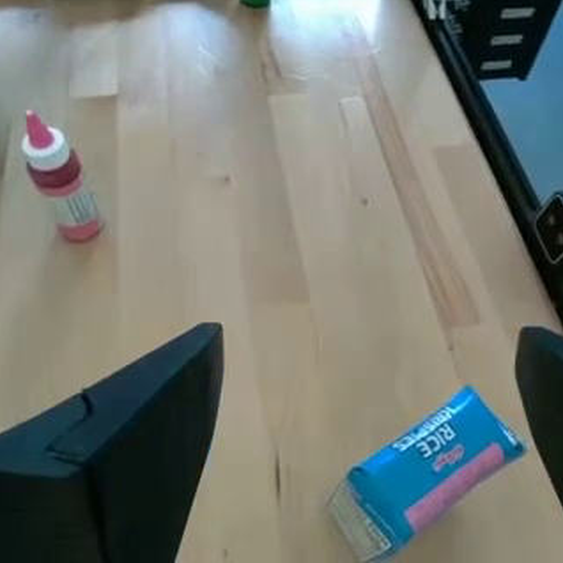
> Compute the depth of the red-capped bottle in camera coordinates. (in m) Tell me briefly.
The camera is 0.382 metres from the red-capped bottle.
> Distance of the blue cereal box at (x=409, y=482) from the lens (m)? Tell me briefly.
Roughly 0.246 metres.
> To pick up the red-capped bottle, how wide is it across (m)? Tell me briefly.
Roughly 0.035 metres.
